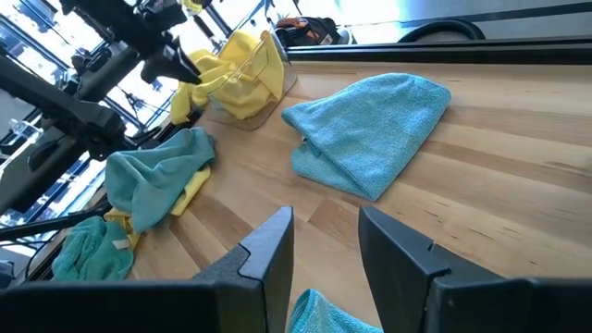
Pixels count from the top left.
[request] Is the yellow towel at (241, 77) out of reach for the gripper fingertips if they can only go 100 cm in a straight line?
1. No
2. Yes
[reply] 1
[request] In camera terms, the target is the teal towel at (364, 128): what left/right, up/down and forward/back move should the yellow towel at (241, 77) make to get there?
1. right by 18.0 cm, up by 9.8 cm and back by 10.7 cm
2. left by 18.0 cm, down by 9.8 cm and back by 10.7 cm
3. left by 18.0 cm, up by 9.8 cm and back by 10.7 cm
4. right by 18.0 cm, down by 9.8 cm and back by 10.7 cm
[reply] 4
